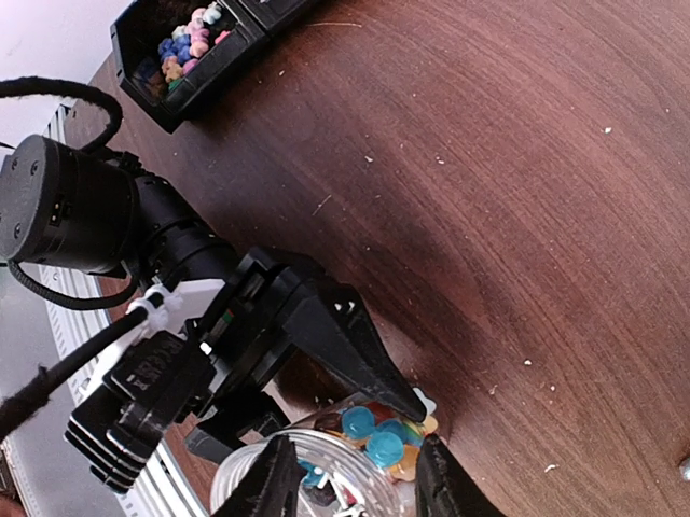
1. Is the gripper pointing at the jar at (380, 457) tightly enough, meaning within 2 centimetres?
no
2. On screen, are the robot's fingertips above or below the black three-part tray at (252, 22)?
below
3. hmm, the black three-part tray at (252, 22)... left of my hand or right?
left
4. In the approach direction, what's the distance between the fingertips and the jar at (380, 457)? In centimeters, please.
2.4 centimetres
